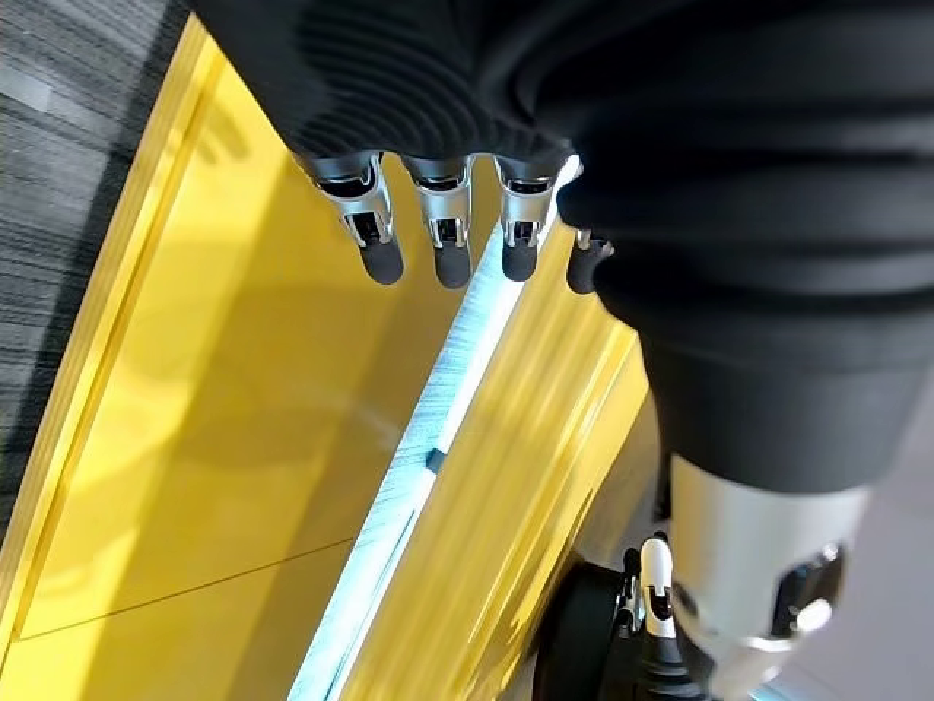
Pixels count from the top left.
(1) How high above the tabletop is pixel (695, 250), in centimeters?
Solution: 37.8 centimetres
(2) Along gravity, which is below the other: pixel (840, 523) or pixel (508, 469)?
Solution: pixel (508, 469)
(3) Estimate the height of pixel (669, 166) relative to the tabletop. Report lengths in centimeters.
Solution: 37.2 centimetres
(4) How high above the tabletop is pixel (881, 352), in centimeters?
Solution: 39.9 centimetres
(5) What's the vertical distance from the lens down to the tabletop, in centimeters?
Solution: 38.9 centimetres
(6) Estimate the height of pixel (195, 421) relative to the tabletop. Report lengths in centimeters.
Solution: 0.0 centimetres
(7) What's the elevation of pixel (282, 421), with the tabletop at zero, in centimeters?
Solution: 0.0 centimetres
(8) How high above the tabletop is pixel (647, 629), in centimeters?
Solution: 40.0 centimetres
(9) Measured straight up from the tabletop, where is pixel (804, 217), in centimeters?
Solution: 38.7 centimetres
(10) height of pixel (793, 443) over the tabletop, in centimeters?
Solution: 39.6 centimetres
